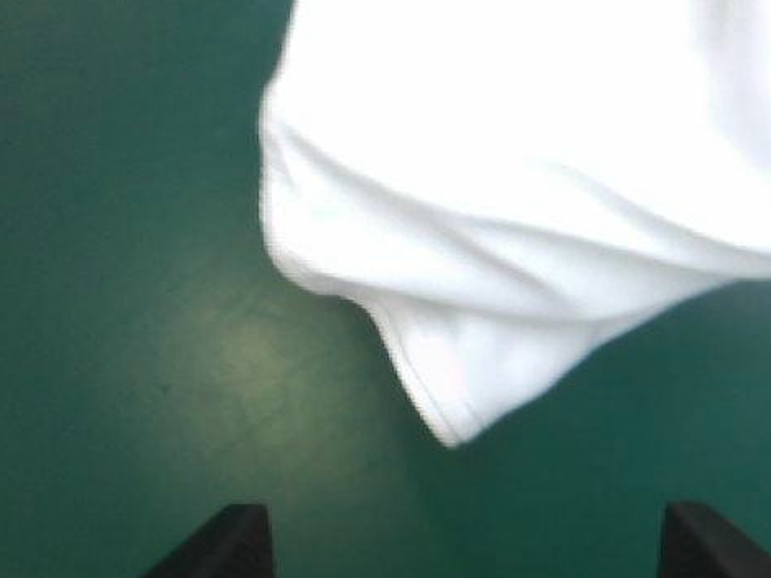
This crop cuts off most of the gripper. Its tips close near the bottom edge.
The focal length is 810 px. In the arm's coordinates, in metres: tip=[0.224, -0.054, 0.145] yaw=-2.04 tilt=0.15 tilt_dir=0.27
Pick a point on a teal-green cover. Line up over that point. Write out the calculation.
Teal-green cover: pixel (93, 321)
Spot straight below the gripper: (498, 409)
Error right in the picture: about -0.094 m
Error up in the picture: about 0.021 m
Picture right, in the arm's axes = (cos(yaw), sin(yaw)) = (cos(-2.04), sin(-2.04)) = (-0.452, -0.892)
Picture up, in the arm's axes = (-sin(yaw), cos(yaw)) = (0.892, -0.452)
Move = error right * picture right + error up * picture up = -0.094 * (-0.452, -0.892) + 0.021 * (0.892, -0.452) = (0.061, 0.074) m
New position = tip + move = (0.224, -0.054) + (0.061, 0.074) = (0.285, 0.020) m
Distance to move = sqrt(0.061^2 + 0.074^2) = 0.096 m
Already lined up (within 0.02 m)? 0.096 >= 0.02, so no
